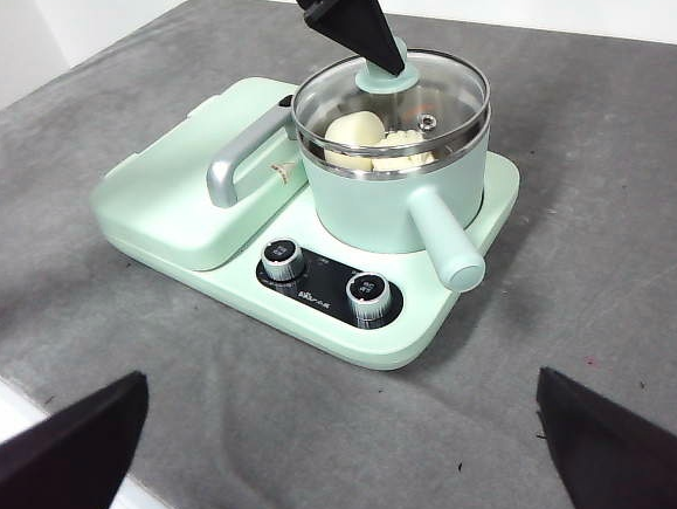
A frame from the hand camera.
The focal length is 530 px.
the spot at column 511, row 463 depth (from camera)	361 mm
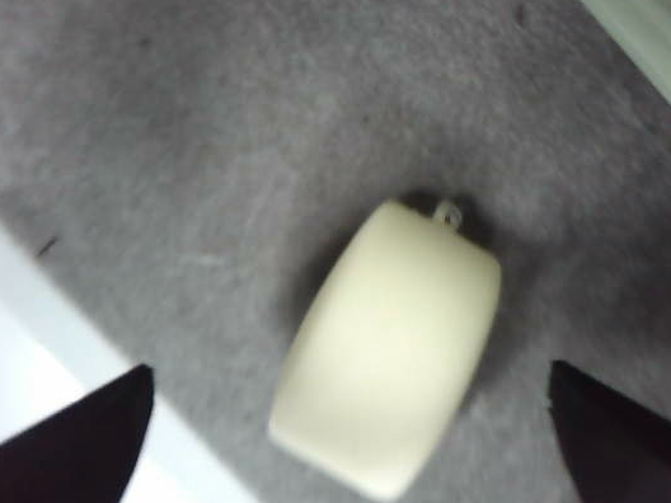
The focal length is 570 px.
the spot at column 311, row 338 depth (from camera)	160 mm
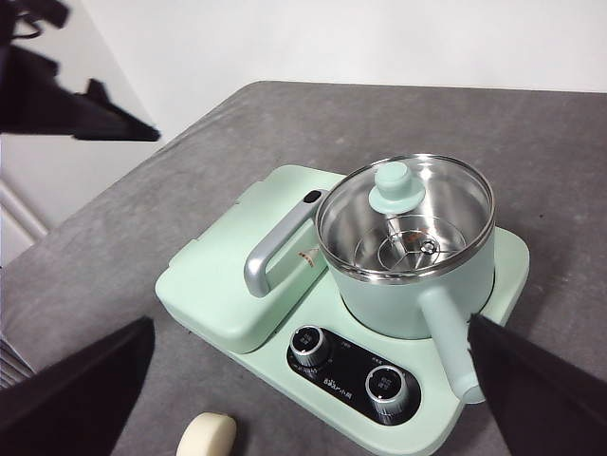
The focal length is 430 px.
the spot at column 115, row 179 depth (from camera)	1575 mm
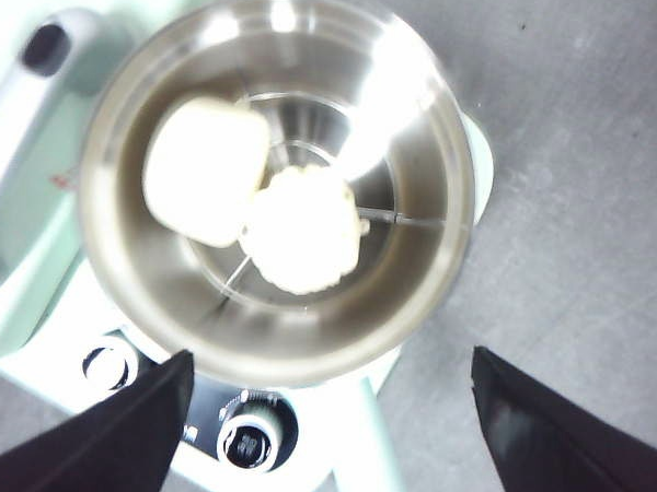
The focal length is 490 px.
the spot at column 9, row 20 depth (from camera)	224 mm
